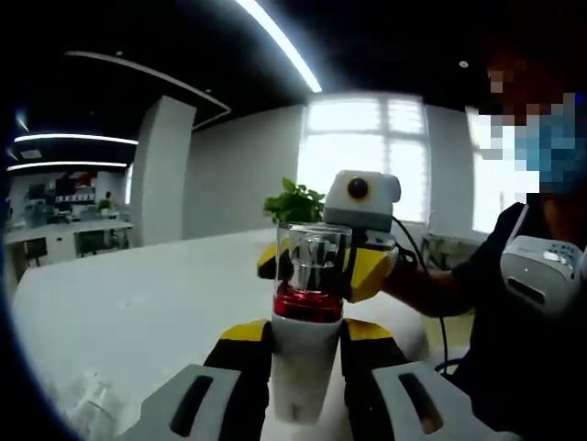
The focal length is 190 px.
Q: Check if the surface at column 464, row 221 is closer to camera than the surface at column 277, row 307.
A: nope
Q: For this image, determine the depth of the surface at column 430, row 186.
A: Around 1.97 m.
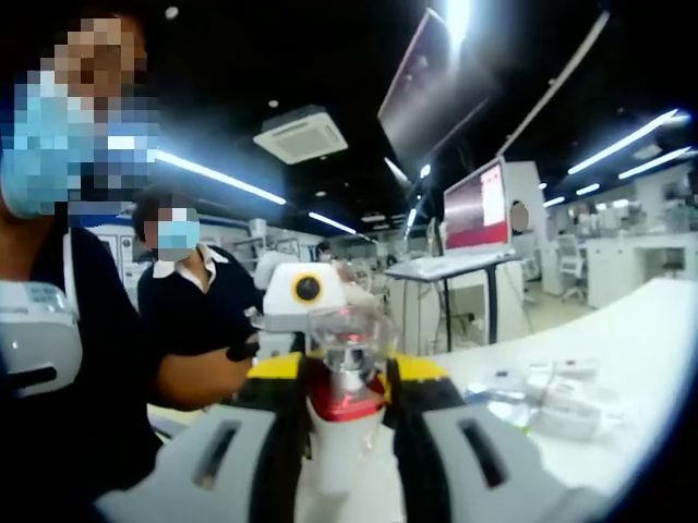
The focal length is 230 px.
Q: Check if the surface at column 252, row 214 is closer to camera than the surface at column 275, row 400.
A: nope
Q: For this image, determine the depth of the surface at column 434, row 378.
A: Around 0.08 m.
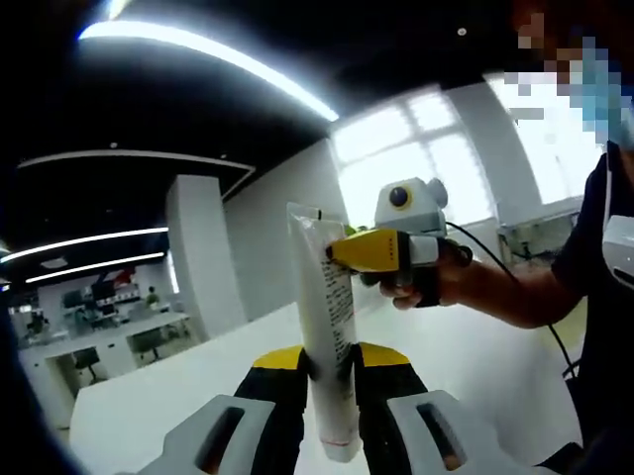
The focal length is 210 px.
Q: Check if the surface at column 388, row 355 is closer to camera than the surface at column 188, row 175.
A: yep
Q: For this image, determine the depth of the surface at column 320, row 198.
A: Around 2.81 m.
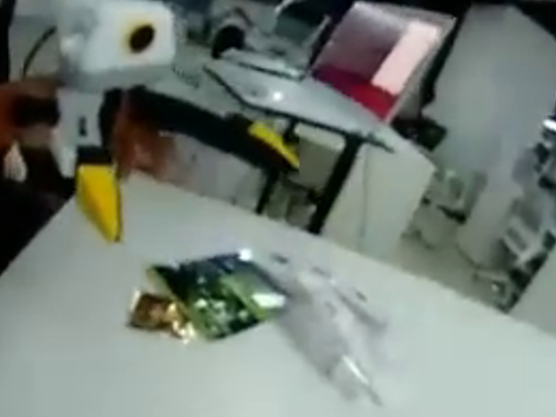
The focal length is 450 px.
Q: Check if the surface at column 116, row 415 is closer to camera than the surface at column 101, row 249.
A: yep
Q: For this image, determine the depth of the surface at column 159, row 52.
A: Around 0.30 m.
